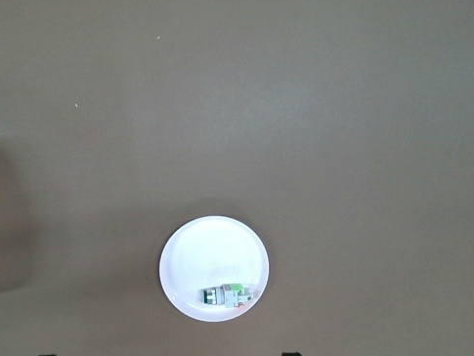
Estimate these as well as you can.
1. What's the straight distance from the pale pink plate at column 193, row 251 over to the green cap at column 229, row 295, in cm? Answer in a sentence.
The Euclidean distance from the pale pink plate at column 193, row 251 to the green cap at column 229, row 295 measures 9.7 centimetres.
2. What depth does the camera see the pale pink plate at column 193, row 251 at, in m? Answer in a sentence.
The z-distance from the camera to the pale pink plate at column 193, row 251 is 0.644 metres.
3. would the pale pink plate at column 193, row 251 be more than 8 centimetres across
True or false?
True.
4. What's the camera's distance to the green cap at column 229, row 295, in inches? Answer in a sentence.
Along the camera's viewing axis, the green cap at column 229, row 295 is 25.4 inches out.
